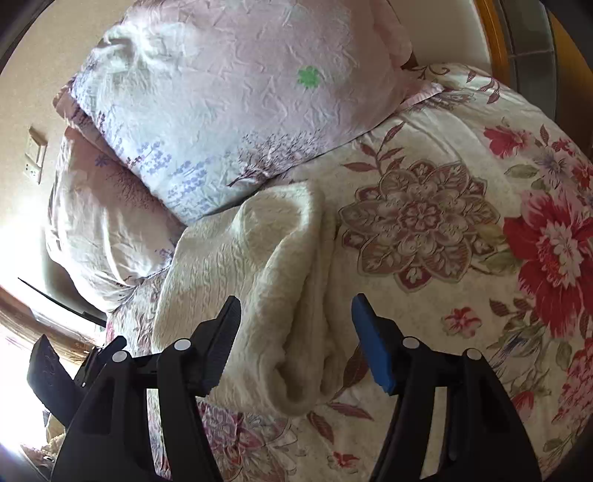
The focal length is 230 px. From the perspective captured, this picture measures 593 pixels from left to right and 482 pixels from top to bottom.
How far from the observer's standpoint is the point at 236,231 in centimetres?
23.6

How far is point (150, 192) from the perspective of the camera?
0.996 feet

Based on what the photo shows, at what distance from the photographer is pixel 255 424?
0.162 m

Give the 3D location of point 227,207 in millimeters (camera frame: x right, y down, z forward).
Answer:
(-102, -50, 325)

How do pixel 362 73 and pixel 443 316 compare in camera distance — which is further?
pixel 362 73

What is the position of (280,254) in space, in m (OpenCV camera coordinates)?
(-0.012, 0.010, 0.175)

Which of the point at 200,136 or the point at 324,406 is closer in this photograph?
the point at 324,406

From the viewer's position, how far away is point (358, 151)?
0.251 metres

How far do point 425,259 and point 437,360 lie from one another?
4.34 inches

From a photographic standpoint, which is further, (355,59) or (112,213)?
(112,213)

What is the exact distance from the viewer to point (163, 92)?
173 millimetres

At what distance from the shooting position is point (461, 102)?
19.4cm

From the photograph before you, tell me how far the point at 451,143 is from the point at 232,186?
27.2 centimetres

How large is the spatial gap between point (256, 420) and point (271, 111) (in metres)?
0.299

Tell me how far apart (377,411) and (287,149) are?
0.270m

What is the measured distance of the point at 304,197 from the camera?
0.700ft

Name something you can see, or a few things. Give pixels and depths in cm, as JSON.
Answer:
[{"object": "bedspread", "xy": [463, 230], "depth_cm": 14.6}]

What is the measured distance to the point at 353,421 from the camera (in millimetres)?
124
